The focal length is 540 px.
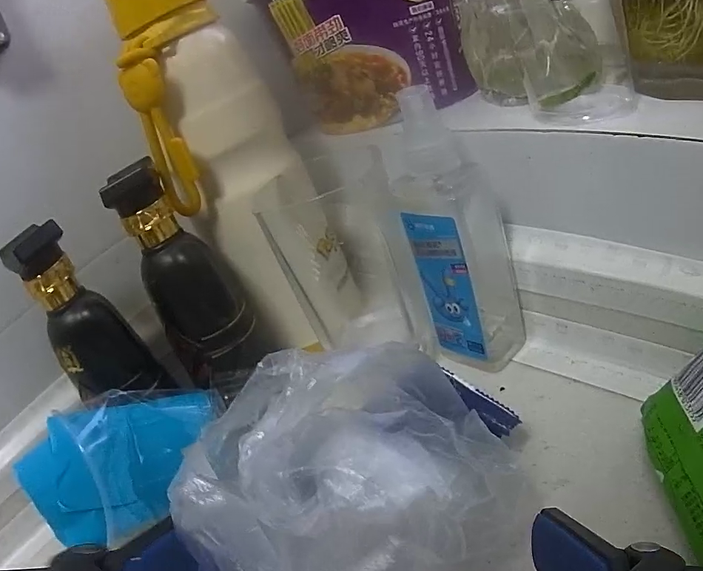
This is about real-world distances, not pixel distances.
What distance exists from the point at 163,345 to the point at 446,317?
0.153 metres

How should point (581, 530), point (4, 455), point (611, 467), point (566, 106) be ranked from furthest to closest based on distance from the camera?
point (4, 455), point (566, 106), point (611, 467), point (581, 530)

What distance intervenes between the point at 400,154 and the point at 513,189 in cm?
5.7

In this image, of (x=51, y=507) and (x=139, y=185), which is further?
(x=139, y=185)

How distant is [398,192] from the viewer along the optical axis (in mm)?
245

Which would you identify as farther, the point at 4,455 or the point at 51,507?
the point at 4,455

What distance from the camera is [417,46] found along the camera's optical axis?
0.923 ft

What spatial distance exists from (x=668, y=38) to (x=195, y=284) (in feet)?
0.819

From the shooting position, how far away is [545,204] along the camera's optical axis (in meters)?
0.241

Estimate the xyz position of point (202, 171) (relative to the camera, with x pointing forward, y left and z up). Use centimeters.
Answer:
(26.1, 7.2, 5.7)

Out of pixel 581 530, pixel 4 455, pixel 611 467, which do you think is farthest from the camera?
pixel 4 455

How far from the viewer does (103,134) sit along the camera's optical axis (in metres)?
0.296

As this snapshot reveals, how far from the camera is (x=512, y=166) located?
0.242m

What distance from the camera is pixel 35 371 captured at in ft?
0.941

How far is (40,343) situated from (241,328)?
0.420ft

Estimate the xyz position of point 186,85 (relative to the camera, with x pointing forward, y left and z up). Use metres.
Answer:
(0.244, 0.077, 0.098)

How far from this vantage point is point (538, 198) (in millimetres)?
242

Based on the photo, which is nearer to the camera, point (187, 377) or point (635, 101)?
point (635, 101)

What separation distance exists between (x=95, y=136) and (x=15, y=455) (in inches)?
7.55

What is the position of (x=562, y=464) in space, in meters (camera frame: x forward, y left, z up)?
(0.206, -0.087, -0.071)

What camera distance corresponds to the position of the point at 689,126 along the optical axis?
0.601ft

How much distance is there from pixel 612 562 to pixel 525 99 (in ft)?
0.742

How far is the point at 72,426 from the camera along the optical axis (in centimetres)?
21.0
